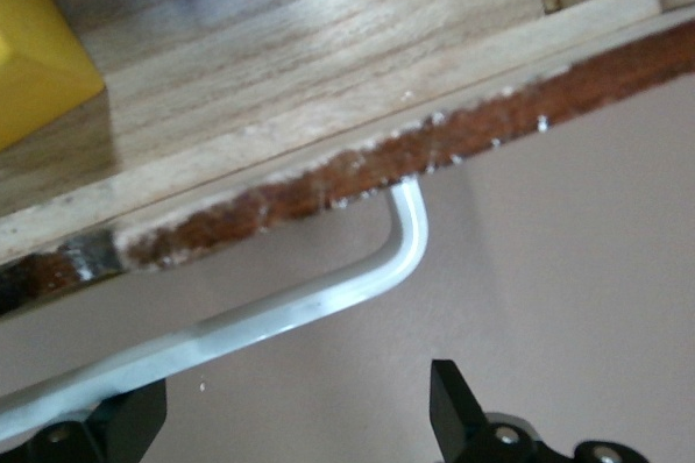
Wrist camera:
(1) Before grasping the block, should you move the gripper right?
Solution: No.
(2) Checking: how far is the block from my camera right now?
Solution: It's roughly 123 mm from the lens.
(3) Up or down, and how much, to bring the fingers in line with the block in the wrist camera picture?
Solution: Nudge it 105 mm up.
